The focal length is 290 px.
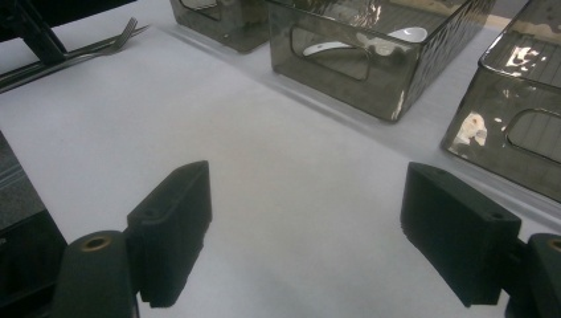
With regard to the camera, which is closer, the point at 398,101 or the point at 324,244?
the point at 324,244

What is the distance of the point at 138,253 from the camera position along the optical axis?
6.6 cm

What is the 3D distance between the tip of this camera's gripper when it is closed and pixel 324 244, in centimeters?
9.2

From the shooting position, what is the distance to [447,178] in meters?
0.086

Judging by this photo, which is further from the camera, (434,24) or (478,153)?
(434,24)

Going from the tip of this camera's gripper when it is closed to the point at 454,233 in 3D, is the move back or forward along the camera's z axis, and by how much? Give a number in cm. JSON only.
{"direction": "back", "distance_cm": 3.6}

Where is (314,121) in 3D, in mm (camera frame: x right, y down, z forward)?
(32, -35, 266)

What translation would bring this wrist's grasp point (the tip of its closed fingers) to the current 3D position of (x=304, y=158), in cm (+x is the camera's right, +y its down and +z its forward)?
(1.2, -0.7, 12.4)

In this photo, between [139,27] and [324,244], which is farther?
[139,27]

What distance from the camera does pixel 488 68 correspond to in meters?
0.179

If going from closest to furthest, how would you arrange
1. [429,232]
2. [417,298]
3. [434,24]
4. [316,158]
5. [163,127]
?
[429,232] → [417,298] → [316,158] → [163,127] → [434,24]

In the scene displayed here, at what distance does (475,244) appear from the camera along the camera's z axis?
0.070 meters

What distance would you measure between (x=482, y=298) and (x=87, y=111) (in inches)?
13.31

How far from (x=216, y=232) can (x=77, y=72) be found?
0.289 m

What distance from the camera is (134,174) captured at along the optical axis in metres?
0.233

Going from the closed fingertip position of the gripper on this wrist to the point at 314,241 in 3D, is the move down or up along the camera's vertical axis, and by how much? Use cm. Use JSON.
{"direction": "down", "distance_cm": 4.8}

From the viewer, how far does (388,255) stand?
181mm

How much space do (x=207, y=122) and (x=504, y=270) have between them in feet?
0.804

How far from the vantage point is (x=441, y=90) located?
28.9 centimetres

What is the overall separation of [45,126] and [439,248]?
13.43 inches

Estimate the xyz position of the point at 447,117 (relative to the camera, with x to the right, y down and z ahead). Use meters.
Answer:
(0.154, -0.038, 0.262)

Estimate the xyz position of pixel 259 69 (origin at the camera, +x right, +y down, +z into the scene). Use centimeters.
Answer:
(-2.3, -10.2, 32.7)

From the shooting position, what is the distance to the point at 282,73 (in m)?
0.313

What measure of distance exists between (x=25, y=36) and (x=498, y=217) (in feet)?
1.411

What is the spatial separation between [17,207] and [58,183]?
103.5 centimetres

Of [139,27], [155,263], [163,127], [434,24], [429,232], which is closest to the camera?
[155,263]

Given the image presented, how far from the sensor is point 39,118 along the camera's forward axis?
0.938 ft
